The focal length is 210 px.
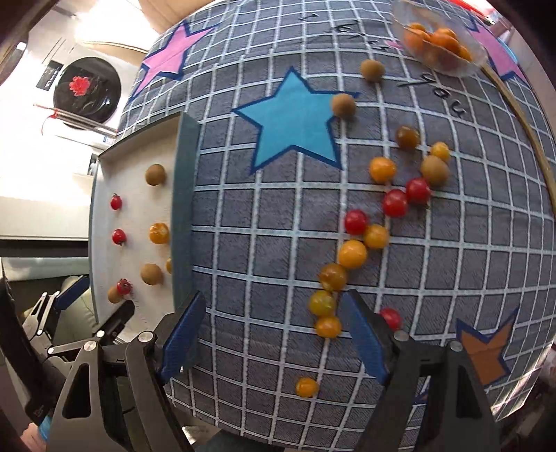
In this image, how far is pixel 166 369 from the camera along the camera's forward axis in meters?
0.061

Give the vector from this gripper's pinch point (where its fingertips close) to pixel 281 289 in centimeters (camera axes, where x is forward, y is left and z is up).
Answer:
(6.1, -0.7, -1.0)

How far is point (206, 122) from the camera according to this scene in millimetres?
221

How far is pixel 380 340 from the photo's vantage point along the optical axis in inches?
2.71

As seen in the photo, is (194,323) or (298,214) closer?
(194,323)

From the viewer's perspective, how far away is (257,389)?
19.6cm

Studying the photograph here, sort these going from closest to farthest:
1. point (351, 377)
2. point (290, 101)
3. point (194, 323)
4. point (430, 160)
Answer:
point (194, 323) → point (430, 160) → point (351, 377) → point (290, 101)

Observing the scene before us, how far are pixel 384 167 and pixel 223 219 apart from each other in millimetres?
156

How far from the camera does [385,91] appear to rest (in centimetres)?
15.8

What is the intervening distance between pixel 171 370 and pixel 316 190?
0.169 metres

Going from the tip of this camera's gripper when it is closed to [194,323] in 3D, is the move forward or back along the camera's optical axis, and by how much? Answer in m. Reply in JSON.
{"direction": "back", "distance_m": 0.034}

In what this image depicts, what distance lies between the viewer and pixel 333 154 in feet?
0.581

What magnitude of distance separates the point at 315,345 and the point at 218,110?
275 mm

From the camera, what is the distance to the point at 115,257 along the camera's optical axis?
270mm

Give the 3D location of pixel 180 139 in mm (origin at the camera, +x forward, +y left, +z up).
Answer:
(192, 97, 103)

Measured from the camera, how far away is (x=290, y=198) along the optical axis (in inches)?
7.44

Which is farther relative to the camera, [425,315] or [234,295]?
[234,295]

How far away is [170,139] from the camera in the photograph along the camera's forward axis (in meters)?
0.238

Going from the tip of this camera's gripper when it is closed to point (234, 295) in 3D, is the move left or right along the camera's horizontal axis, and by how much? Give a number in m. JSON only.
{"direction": "left", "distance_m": 0.039}

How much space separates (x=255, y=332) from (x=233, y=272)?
63 mm

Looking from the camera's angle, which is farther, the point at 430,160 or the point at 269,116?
the point at 269,116

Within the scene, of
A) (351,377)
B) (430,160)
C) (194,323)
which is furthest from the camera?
(351,377)

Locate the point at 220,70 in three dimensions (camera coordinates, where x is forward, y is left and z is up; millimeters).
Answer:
(213, 69, 221)

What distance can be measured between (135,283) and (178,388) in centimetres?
16.6

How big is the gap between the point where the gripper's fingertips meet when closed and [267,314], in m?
0.075

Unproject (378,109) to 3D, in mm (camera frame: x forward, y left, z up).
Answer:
(161, -103, 125)

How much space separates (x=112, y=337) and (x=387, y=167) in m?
0.262
